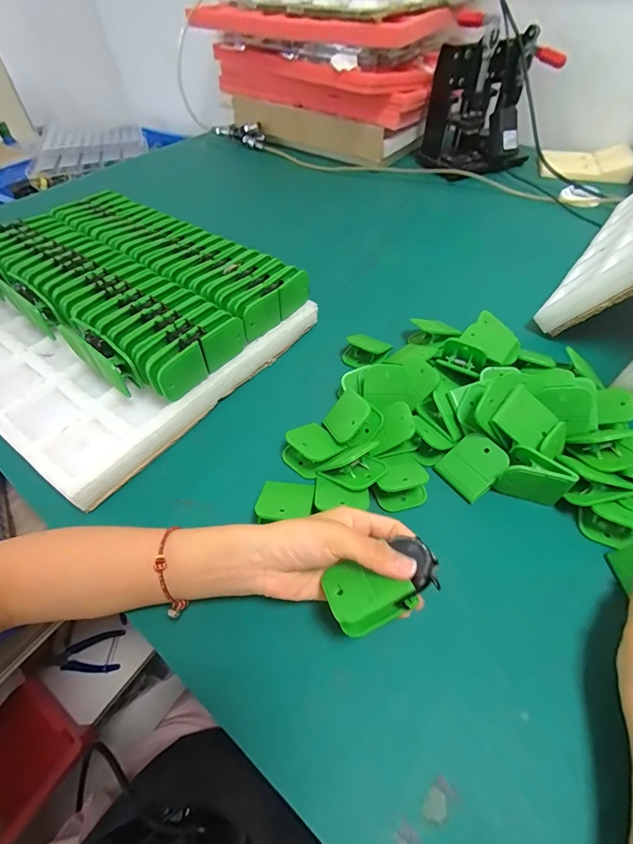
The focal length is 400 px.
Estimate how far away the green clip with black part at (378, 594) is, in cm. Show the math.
Edge pixels: (331, 610), (436, 558)
Physical size ≈ 8.2 cm
Size in pixels = √((436 - 331)² + (610 - 558)²) = 117 px
Distance = focal length · physical size / size in pixels = 400 · 8.2 / 117 = 28.0 cm
